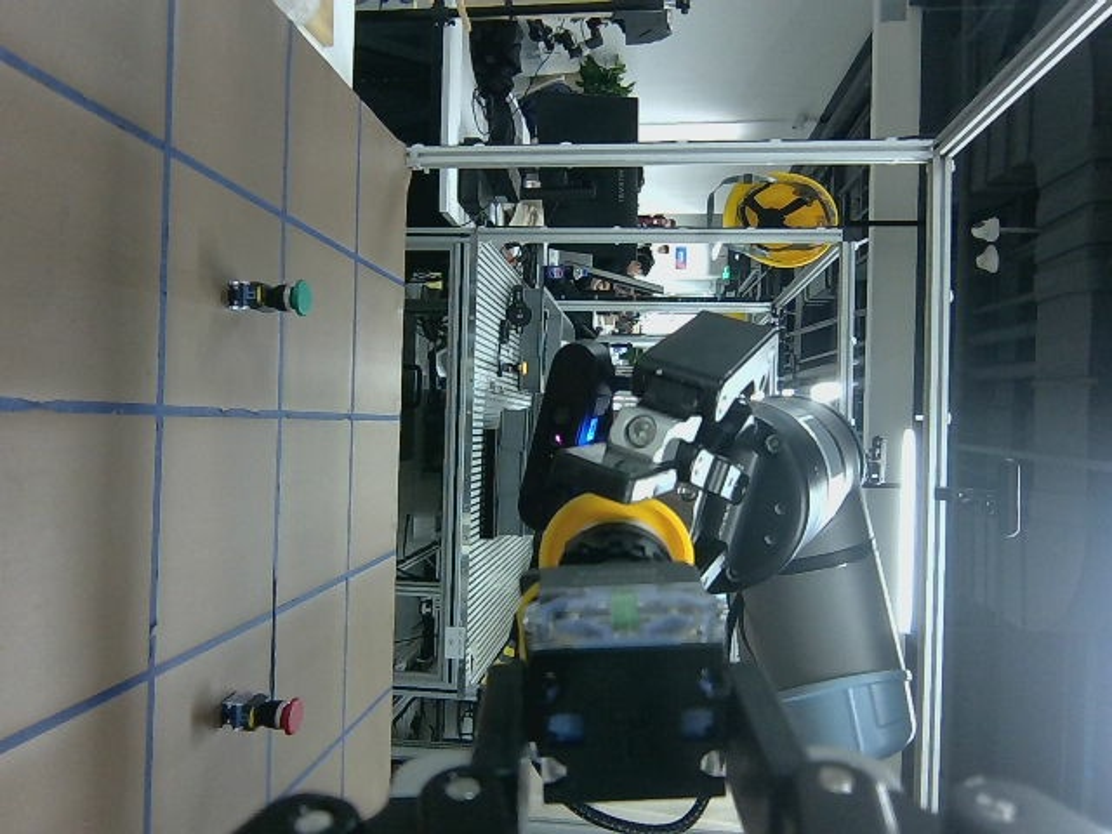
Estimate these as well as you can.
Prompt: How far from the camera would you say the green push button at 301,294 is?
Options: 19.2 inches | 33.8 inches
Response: 33.8 inches

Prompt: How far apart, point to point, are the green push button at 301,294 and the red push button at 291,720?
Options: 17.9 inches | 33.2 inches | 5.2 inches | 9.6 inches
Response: 17.9 inches

